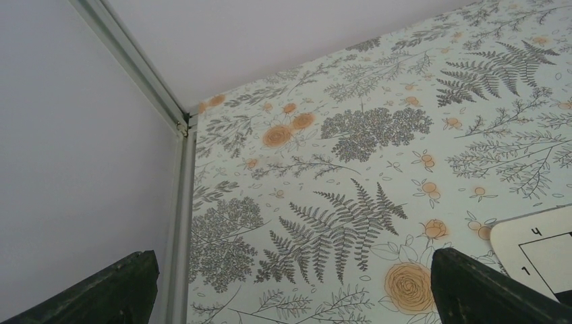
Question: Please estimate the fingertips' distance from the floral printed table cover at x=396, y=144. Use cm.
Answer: 27 cm

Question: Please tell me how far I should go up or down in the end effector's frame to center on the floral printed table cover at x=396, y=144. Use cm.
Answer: 5 cm down

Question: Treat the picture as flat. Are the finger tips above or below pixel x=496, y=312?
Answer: above

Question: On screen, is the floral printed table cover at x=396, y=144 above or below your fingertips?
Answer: above

